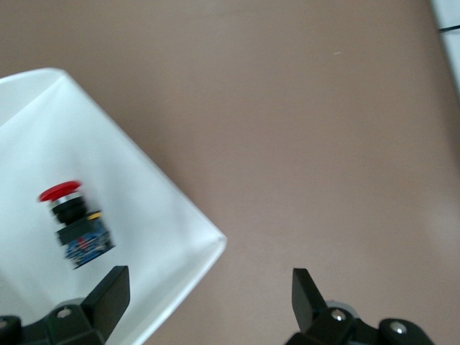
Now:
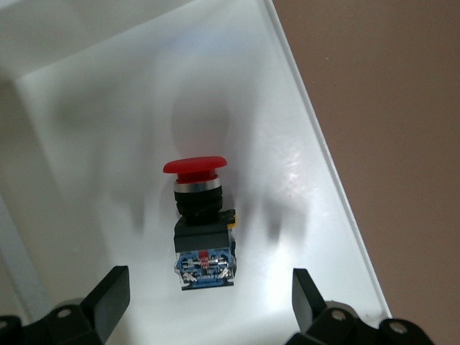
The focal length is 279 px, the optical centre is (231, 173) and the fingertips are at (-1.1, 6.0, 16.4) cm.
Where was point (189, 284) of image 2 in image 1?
[77, 264]
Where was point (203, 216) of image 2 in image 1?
[73, 216]
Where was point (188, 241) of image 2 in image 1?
[67, 235]
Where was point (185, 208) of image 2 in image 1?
[61, 216]
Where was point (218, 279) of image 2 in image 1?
[95, 251]
